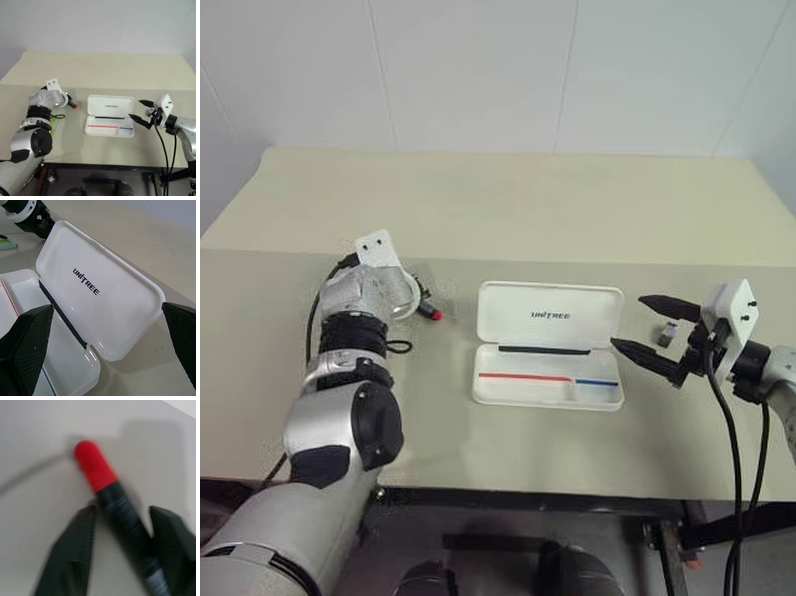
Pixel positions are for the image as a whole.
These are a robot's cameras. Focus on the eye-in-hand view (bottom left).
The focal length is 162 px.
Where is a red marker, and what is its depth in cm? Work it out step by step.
Position in the image: (94, 467)
Edge pixels: (112, 525), (136, 512)
Apparent size = √((136 - 112)² + (525 - 512)²) = 27 px
Actual size ≈ 1.6 cm
Depth = focal length · actual size / apparent size = 162 · 1.6 / 27 = 9.6 cm
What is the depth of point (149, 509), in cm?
9.9
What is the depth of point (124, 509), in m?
0.095
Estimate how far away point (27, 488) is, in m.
0.091
